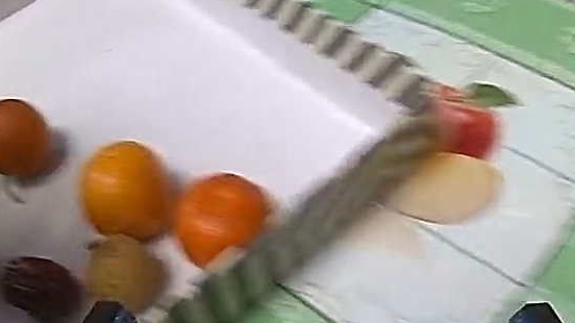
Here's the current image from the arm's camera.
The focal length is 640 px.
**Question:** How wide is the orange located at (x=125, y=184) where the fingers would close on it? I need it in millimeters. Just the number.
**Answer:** 30

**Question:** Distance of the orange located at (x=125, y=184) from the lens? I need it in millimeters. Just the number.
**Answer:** 200

